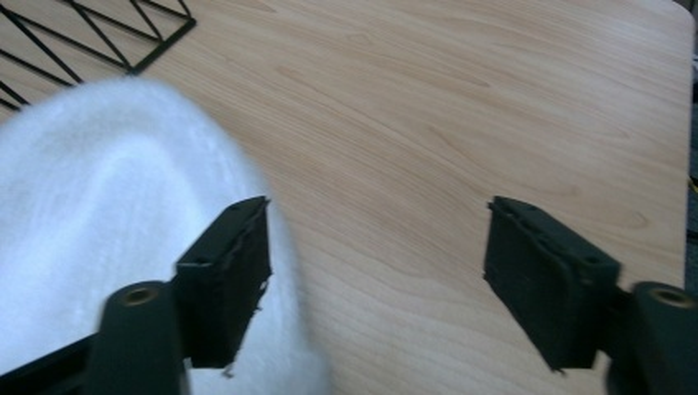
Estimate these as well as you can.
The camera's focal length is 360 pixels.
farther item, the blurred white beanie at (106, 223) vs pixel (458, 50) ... pixel (458, 50)
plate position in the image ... not visible
